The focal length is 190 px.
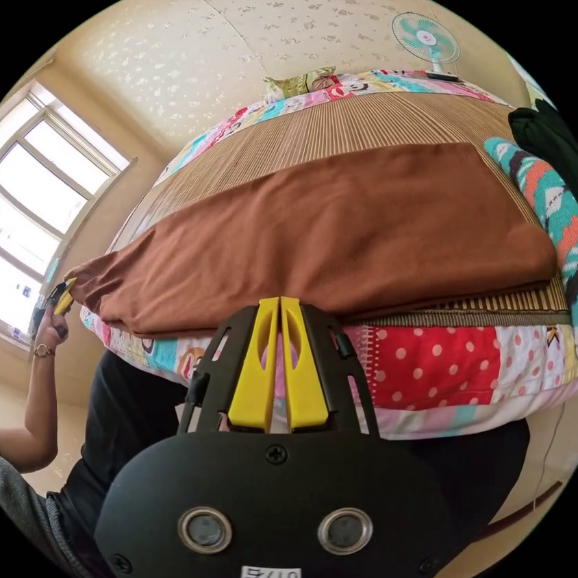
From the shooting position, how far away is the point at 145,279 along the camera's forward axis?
1.011ft

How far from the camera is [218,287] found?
0.215 meters

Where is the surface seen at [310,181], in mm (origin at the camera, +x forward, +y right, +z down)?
(244, 31, -150)

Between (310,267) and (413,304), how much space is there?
0.097 m

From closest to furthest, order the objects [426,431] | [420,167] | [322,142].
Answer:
[426,431]
[420,167]
[322,142]

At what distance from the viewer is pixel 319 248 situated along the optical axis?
0.187 m

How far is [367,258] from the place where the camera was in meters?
0.166

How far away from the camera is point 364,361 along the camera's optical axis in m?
0.132

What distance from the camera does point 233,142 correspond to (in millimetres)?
604

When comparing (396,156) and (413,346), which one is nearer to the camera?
(413,346)

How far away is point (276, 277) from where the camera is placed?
0.635 feet

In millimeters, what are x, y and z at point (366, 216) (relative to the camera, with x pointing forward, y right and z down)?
(185, 81, -76)

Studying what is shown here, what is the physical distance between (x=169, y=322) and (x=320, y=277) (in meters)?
0.199

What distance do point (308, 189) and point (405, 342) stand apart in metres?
0.213

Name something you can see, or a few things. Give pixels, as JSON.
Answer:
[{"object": "pants", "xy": [331, 231]}, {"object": "window", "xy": [16, 231]}, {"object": "mat", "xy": [358, 129]}, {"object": "striped knit garment", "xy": [563, 231]}, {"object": "teal fan", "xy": [426, 40]}]

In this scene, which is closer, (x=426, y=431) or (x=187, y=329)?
(x=426, y=431)

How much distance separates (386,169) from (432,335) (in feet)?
0.692

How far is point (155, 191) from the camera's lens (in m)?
0.848
